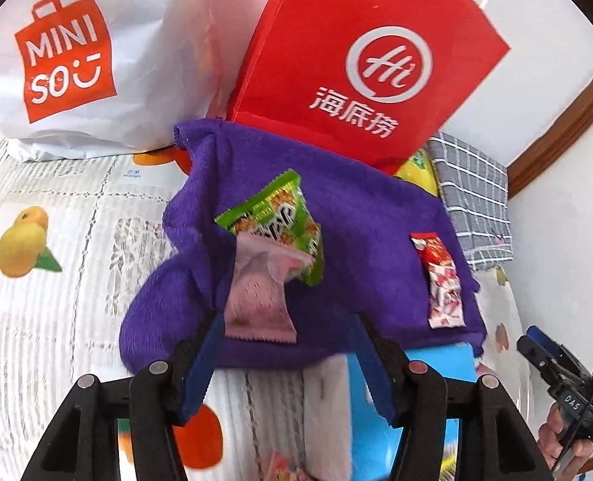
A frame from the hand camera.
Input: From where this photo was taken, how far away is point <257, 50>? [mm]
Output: Point <257, 50> sits about 174 mm away.
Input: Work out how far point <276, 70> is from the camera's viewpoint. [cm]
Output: It's about 19.2 cm away.
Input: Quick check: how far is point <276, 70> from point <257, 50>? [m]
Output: Estimated: 0.025 m.
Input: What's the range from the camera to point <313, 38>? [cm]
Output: Approximately 16.6 cm.
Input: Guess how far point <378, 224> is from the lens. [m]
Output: Roughly 0.300 m from the viewpoint.
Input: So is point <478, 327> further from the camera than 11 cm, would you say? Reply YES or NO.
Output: YES
